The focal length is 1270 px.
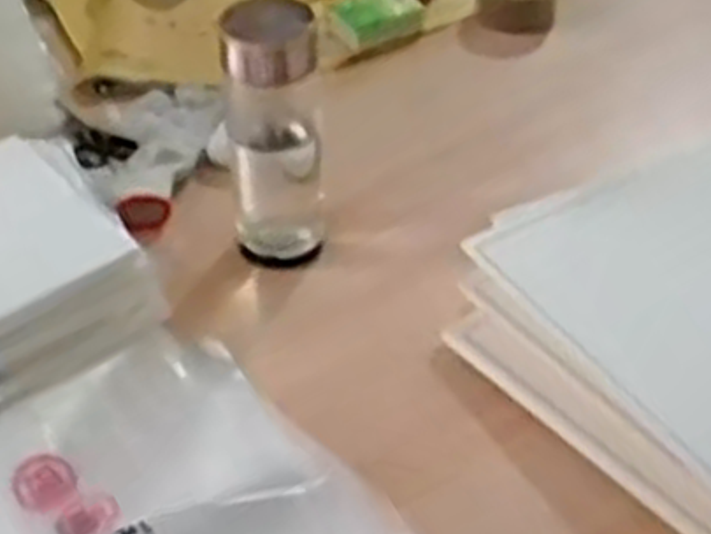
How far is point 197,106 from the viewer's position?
3.415 feet

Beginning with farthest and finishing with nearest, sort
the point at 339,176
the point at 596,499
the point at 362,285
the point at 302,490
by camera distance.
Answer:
1. the point at 339,176
2. the point at 362,285
3. the point at 596,499
4. the point at 302,490

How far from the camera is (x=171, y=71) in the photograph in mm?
1062

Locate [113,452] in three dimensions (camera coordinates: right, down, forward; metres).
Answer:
(-0.152, 0.116, 0.788)

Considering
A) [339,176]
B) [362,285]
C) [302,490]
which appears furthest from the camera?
[339,176]

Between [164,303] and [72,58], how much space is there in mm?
360

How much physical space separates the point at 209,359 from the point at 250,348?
4.3cm

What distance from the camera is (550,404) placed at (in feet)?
2.600

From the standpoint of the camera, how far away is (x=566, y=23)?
3.764 ft

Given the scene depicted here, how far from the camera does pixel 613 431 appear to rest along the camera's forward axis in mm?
764

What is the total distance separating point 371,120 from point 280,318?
0.285 meters

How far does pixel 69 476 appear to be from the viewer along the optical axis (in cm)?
77.4

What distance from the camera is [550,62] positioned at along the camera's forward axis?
45.21 inches

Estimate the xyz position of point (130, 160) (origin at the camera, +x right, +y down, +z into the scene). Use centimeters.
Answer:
(-17.6, -8.3, 98.5)

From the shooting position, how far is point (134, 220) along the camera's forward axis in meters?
0.950

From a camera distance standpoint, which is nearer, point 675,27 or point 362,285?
point 362,285

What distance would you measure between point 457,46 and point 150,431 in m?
0.497

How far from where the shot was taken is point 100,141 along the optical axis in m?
1.010

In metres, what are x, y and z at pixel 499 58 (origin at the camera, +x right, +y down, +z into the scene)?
(0.127, -0.185, 1.139)

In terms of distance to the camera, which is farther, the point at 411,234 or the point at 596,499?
the point at 411,234

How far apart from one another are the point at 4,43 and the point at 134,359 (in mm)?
302

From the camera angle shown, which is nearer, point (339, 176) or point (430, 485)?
point (430, 485)

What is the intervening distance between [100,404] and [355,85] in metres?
0.426
